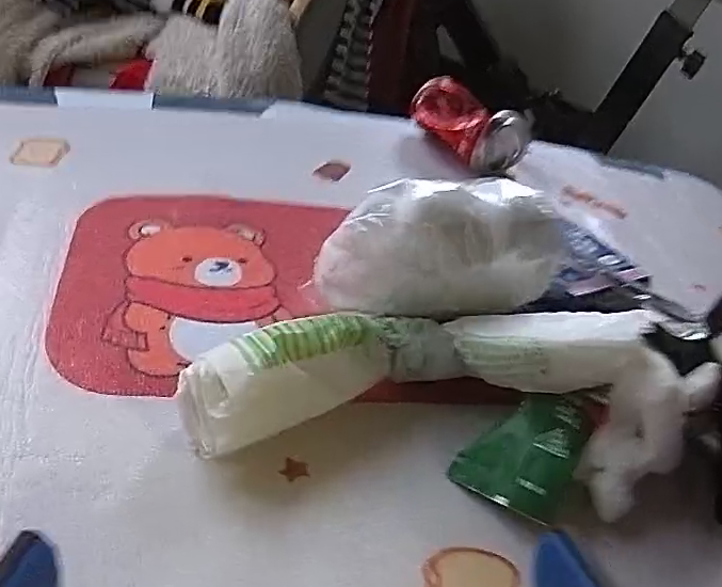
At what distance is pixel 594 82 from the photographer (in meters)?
1.287

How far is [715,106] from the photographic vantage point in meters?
1.155

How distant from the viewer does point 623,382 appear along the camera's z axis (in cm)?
25.7

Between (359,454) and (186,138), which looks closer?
(359,454)

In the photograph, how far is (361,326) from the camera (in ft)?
0.953

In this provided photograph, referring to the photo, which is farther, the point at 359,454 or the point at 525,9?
the point at 525,9

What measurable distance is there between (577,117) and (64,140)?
878 mm

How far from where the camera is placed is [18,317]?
30.5cm

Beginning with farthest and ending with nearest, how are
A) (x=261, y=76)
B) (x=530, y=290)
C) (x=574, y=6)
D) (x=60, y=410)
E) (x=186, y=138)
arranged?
(x=574, y=6) → (x=261, y=76) → (x=186, y=138) → (x=530, y=290) → (x=60, y=410)

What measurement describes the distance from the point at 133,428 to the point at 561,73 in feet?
4.245

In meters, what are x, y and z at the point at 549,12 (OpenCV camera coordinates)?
(0.412, -0.602, 1.278)

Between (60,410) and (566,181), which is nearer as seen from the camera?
(60,410)

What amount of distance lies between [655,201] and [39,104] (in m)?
0.590

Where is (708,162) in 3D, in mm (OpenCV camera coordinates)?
(723, -281, 1211)

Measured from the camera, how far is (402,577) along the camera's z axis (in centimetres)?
24.1

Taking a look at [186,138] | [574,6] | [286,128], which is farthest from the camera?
[574,6]

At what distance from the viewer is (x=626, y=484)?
0.273 metres

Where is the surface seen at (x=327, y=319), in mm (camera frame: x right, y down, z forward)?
(-14, 11, 284)

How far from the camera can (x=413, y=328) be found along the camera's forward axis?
303 millimetres

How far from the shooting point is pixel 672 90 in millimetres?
1197

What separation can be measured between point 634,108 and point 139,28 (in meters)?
0.802

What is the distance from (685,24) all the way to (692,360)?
91.3 cm

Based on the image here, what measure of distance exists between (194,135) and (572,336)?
1.170ft
